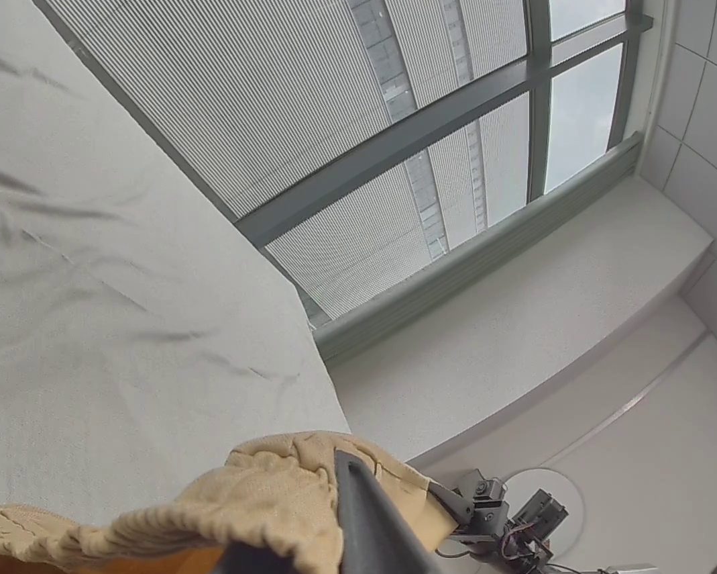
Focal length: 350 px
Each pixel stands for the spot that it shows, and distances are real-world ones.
The segment joining the spot at (76, 342) and the spot at (462, 160) has a length of 5.7 feet.
Seen from the camera, the spot at (577, 51) lies at a depth of 4.5 feet.
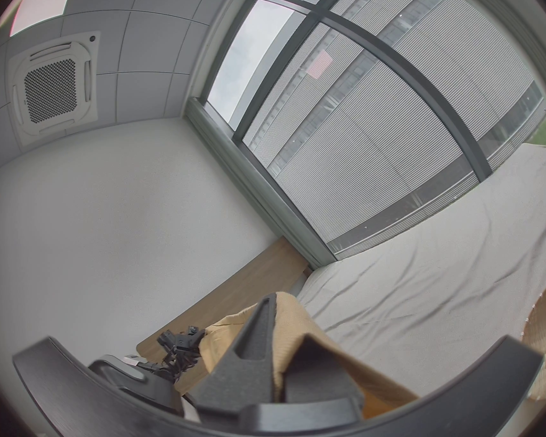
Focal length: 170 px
The segment joining the spot at (347, 253) and the spot at (337, 191) has a length of 1.9 feet.
Seen from the camera, the spot at (367, 305) lies at a depth of 2.2 feet.
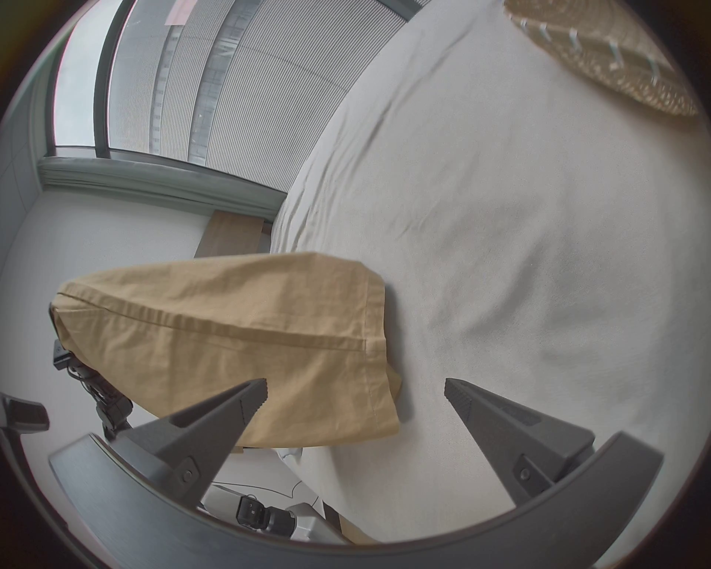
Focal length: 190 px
The segment joining the spot at (438, 412) and the spot at (368, 197) has a length of 1.1 feet.
Seen from the camera, the spot at (464, 226) lies at a depth of 0.5 feet.
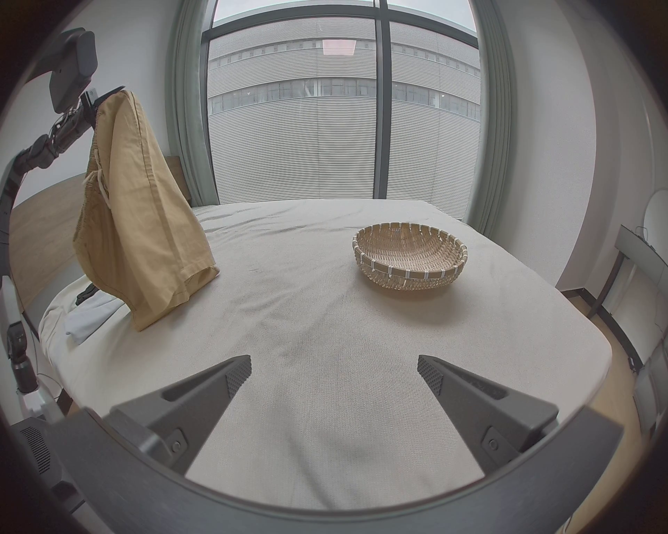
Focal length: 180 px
The segment joining the spot at (180, 235) and the spot at (393, 378) has a length of 1.6 feet.
Seen from the camera, the spot at (271, 142) lies at a depth of 4.0 feet.
